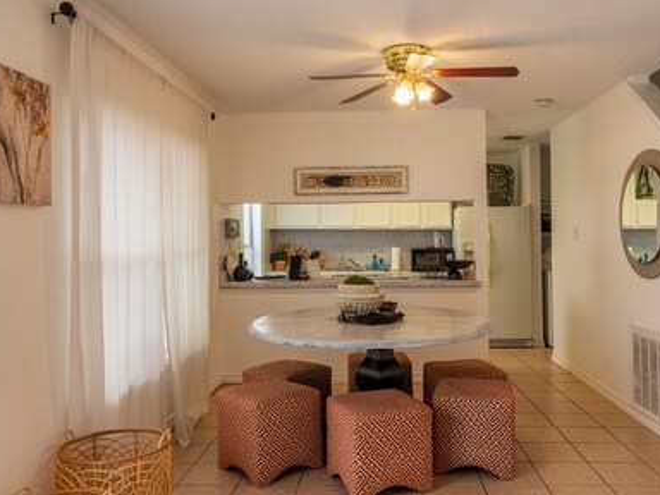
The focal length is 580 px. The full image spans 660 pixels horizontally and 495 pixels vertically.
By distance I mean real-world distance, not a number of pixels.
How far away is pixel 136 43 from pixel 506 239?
15.0 ft

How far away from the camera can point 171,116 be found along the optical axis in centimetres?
364

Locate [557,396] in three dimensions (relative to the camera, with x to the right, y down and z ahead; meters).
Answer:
(1.76, 1.16, 4.54)

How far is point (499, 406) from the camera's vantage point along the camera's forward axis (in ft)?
9.73

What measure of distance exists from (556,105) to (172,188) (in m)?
3.13

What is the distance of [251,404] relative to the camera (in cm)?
292

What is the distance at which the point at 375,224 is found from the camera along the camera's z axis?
5.92 m

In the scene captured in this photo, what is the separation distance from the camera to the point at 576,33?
10.5 ft

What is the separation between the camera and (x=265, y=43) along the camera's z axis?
10.8 ft

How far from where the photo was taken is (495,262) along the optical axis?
651cm

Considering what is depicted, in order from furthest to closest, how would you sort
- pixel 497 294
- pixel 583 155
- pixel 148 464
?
pixel 497 294, pixel 583 155, pixel 148 464

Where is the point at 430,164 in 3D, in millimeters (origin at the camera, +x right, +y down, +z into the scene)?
(853, -704, 5059)

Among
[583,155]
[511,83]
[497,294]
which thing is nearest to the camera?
[511,83]

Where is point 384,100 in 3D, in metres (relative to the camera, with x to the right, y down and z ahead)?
(0.41, -1.13, 4.58)

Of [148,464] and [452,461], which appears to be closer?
[148,464]

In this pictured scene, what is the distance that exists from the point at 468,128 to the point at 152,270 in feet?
9.91

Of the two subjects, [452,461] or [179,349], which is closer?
[452,461]

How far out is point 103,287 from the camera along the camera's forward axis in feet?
8.91

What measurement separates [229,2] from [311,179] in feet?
7.99

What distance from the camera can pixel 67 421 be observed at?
7.93 ft

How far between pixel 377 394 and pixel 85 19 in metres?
2.25

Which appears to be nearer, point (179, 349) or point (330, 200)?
point (179, 349)

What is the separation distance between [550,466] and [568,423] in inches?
32.9
